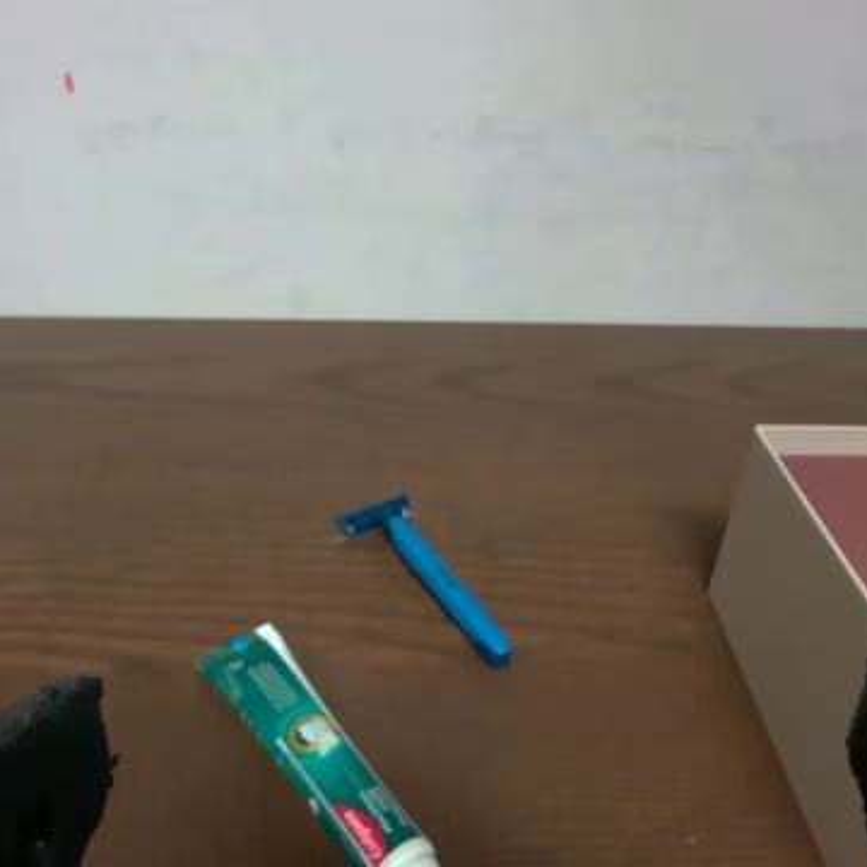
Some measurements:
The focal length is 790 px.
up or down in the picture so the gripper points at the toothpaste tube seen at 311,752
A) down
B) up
A)
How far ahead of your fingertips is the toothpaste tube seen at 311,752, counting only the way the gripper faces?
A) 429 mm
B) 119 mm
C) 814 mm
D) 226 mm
B)
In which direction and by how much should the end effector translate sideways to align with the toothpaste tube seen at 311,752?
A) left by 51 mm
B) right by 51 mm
A)
